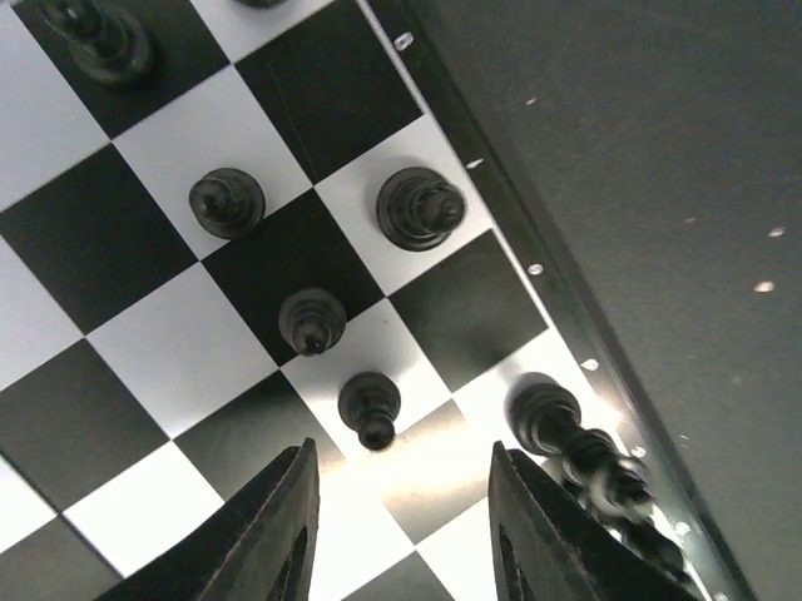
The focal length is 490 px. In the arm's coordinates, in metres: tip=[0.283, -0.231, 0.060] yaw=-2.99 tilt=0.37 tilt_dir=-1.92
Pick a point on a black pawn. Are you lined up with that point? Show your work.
Black pawn: at (369, 406)
Going straight down, the gripper lands at: (397, 451)
Offset right in the picture ≈ -0.005 m
Offset up in the picture ≈ 0.007 m
Picture right, in the arm's axes = (cos(yaw), sin(yaw)) = (cos(-2.99), sin(-2.99)) = (-0.989, -0.151)
Picture up, in the arm's axes = (-sin(yaw), cos(yaw)) = (0.151, -0.989)
Move = offset right × picture right + offset up × picture up = -0.005 × (-0.989, -0.151) + 0.007 × (0.151, -0.989) = (0.006, -0.006) m
New position = tip + move = (0.283, -0.231) + (0.006, -0.006) = (0.289, -0.237) m
Distance to move = √(0.006² + (-0.006)²) = 0.008 m
Lined up (within 0.02 m)? 0.008 < 0.02, so yes
